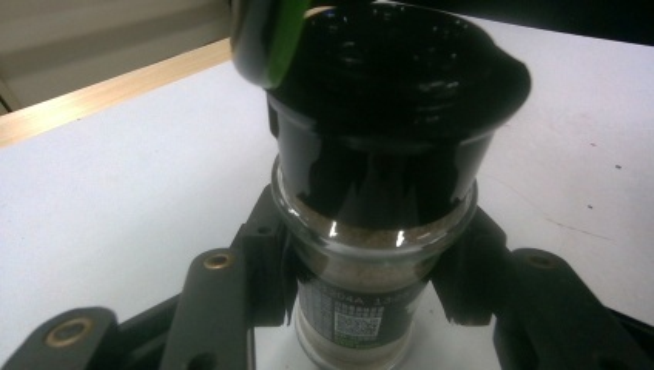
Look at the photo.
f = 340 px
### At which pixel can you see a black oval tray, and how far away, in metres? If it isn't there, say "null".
null

### is there a black cap here
True or false?
true

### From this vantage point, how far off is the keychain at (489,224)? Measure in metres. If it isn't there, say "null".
null

